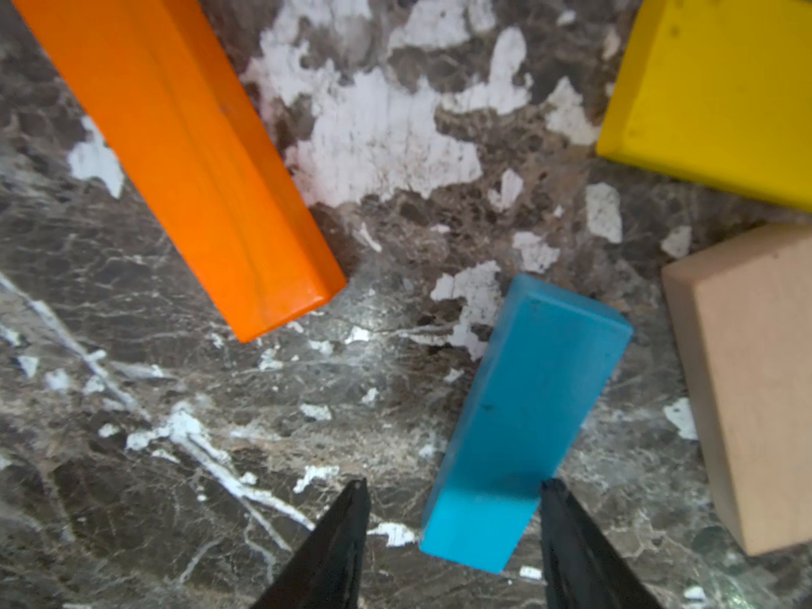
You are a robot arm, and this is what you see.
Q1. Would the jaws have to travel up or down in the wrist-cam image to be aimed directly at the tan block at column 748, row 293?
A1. Up

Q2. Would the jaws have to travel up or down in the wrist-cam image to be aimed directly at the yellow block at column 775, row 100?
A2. Up

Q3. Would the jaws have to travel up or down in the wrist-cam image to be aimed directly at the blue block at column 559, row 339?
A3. Up

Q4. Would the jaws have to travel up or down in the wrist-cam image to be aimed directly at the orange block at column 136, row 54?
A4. Up

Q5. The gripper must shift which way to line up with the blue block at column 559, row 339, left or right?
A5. Right

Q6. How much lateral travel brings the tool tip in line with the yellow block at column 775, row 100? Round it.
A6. 6 cm to the right

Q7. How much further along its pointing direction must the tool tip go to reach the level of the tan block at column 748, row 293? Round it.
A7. About 1 cm

